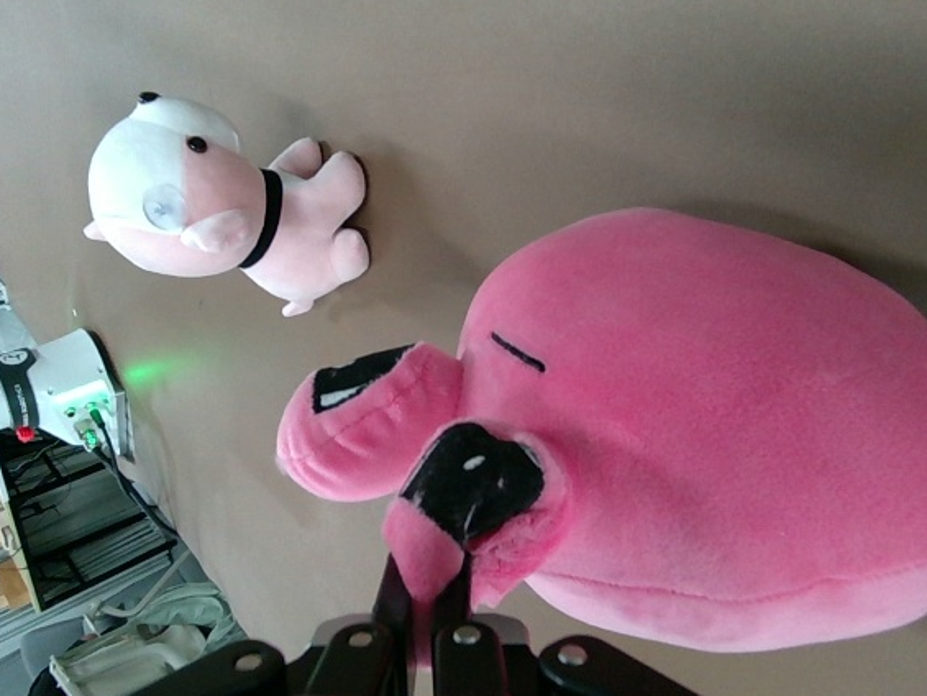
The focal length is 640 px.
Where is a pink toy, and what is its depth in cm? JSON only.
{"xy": [694, 429], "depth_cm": 18.8}
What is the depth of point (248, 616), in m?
0.941
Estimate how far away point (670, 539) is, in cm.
18.3
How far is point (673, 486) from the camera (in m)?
0.184
